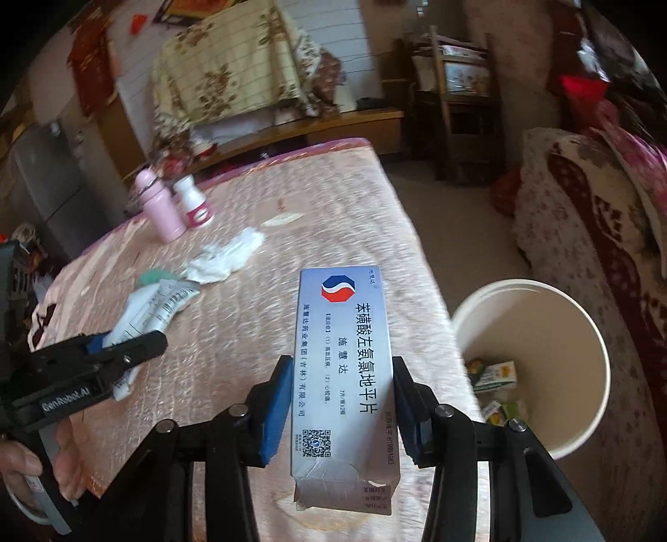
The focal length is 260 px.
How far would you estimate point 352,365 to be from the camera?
109mm

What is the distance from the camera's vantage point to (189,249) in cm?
40.9

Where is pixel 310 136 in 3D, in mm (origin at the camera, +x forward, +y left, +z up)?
(1224, 153, 867)

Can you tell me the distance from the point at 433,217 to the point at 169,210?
3.393 feet

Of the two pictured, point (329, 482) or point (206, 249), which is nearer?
point (329, 482)

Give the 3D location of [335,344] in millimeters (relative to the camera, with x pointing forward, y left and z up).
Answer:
(115, 1, -23)

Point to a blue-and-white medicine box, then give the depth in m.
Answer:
(344,375), 0.106 m

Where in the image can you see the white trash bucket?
(584, 334)

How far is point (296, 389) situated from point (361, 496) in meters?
0.055

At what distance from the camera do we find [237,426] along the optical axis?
0.067 metres

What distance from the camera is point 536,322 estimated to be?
0.334 metres

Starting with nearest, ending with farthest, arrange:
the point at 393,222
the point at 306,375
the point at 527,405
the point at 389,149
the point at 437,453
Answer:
1. the point at 437,453
2. the point at 306,375
3. the point at 393,222
4. the point at 527,405
5. the point at 389,149

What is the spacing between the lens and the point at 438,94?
91.7cm

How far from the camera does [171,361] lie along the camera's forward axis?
0.247 metres

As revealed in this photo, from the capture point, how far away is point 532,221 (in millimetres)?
651

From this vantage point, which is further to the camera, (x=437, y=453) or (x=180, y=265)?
(x=180, y=265)

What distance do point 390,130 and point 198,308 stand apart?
4.500 feet

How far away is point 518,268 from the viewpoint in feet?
2.533

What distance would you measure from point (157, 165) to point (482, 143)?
1.957 m
